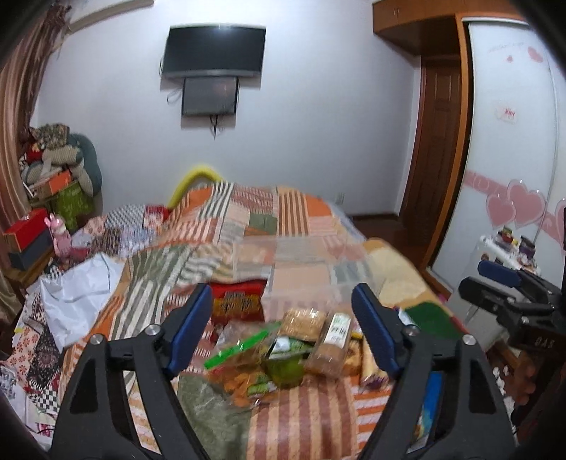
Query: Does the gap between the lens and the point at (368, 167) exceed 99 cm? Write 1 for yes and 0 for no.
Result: 1
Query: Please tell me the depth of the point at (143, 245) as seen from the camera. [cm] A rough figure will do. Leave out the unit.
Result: 87
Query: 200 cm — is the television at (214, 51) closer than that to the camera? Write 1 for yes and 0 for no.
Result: 1
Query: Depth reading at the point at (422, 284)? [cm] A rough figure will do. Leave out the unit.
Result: 44
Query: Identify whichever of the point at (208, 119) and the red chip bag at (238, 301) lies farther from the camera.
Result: point at (208, 119)
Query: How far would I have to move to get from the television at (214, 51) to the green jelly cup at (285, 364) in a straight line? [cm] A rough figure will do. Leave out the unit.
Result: 174
